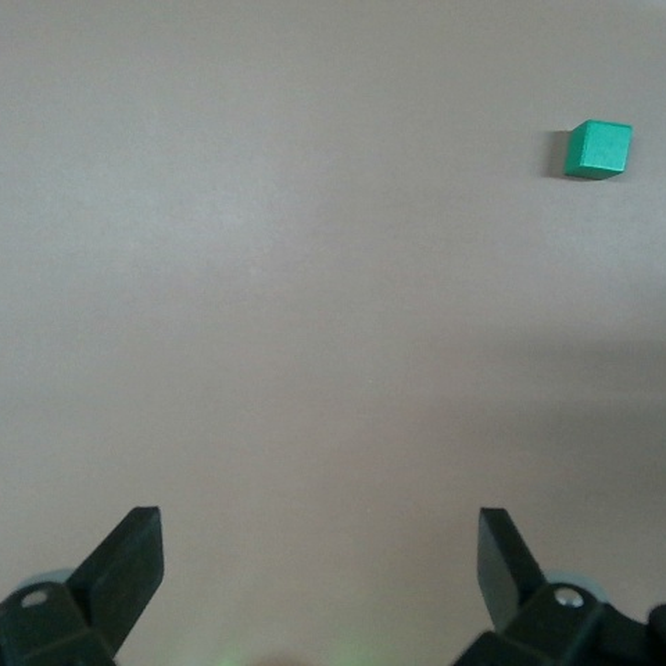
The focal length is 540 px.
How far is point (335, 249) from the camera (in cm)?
63.7
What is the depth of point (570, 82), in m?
0.60
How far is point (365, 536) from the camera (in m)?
0.68
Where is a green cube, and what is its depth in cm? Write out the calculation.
Pixel: (598, 142)
Endpoints: (593, 178), (603, 120)
Size in the image = √((603 − 593)² + (178 − 120)²) = 59 px
True size ≈ 6.0 cm
Distance from the camera = focal length × true size ÷ size in the image = 540 × 6.0 ÷ 59 = 54.9 cm
